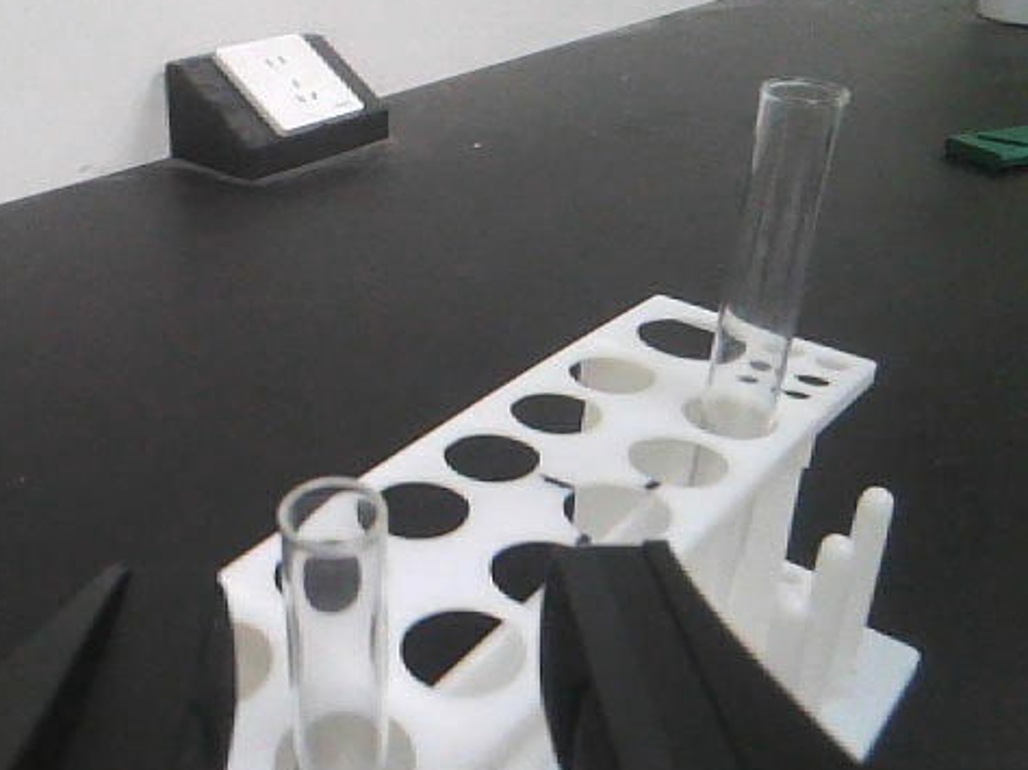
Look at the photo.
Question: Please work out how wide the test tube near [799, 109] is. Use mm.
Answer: roughly 16 mm

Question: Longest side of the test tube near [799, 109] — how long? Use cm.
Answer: roughly 8.9 cm

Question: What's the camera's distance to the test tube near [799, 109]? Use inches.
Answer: roughly 9.0 in

